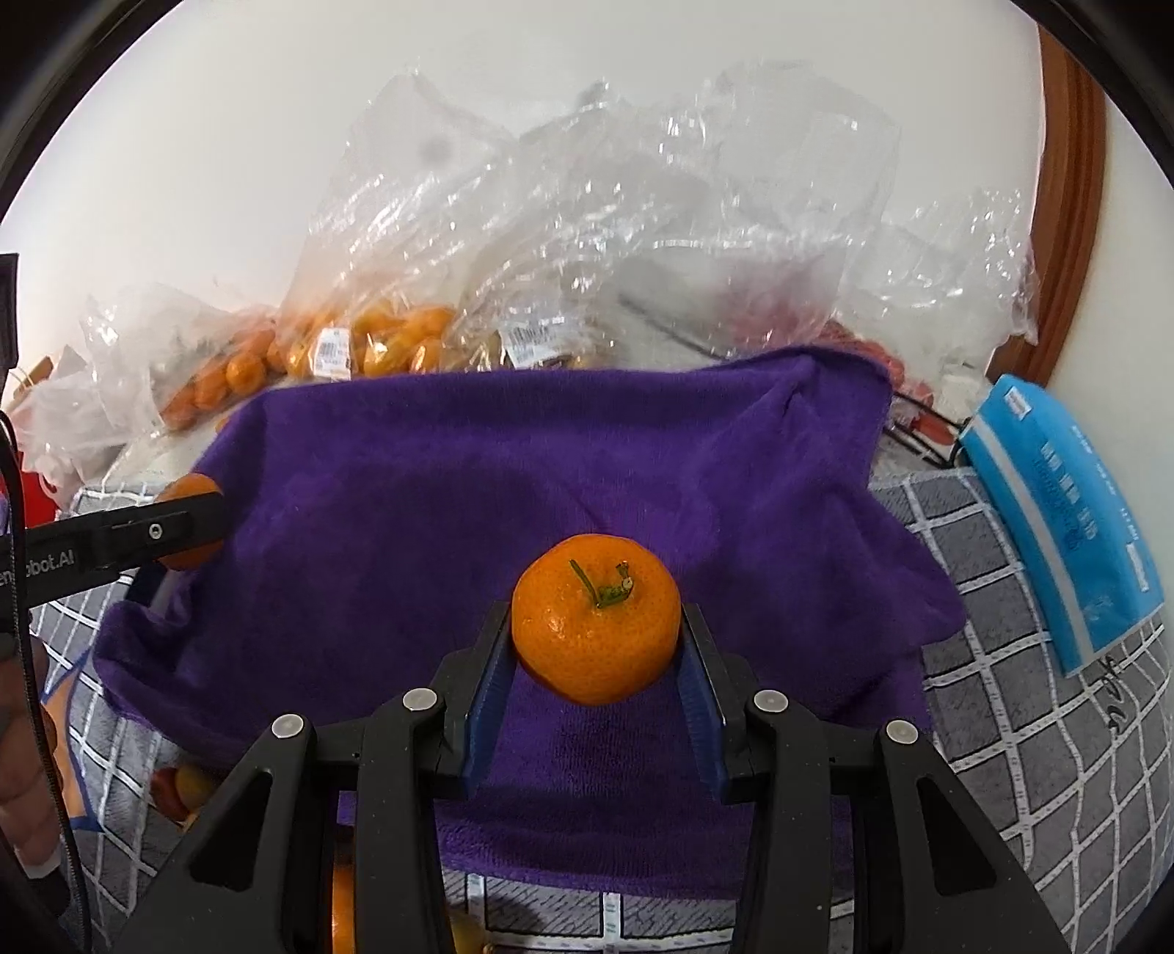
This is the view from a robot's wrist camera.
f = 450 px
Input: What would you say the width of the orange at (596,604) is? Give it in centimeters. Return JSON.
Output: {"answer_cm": 3.9}
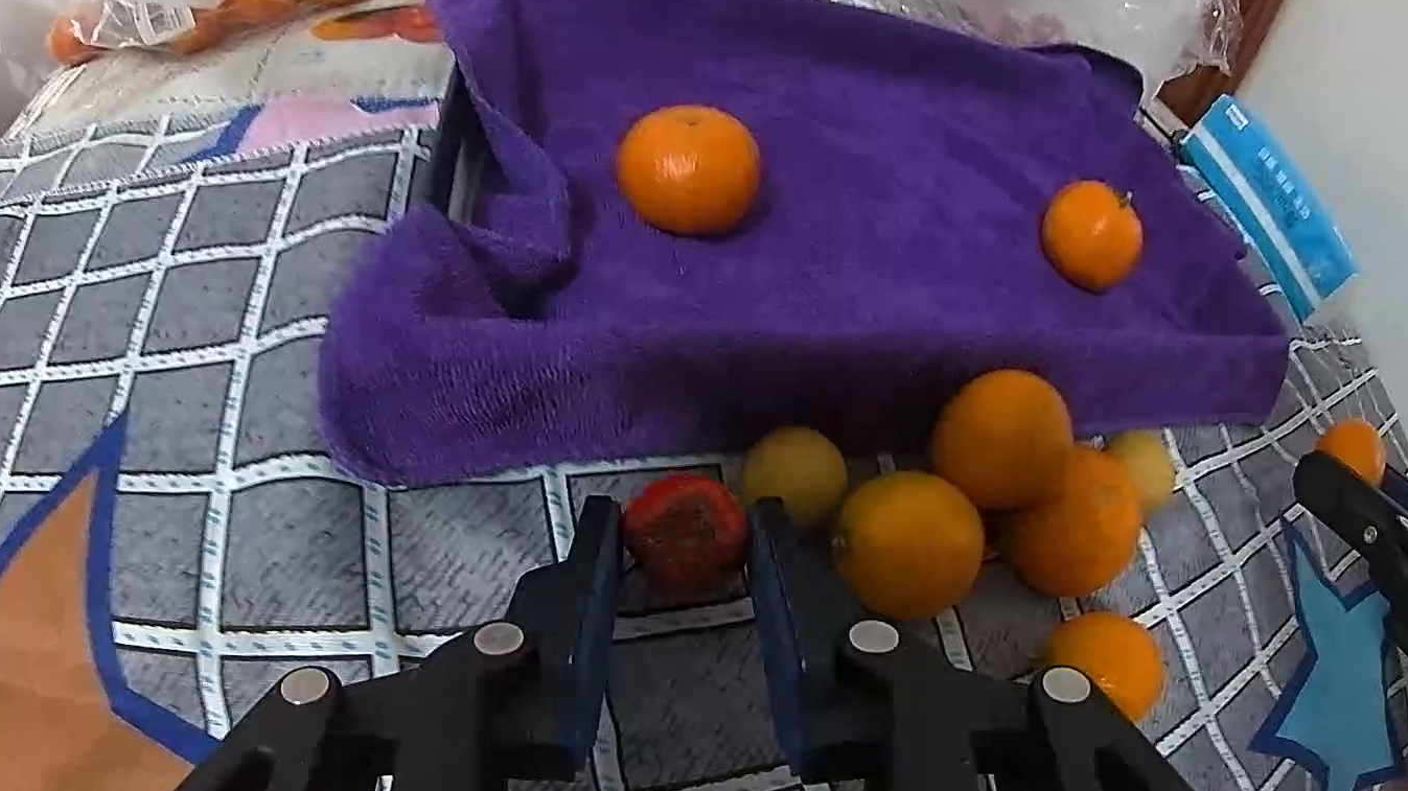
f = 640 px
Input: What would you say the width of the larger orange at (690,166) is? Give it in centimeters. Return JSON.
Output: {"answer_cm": 4.1}
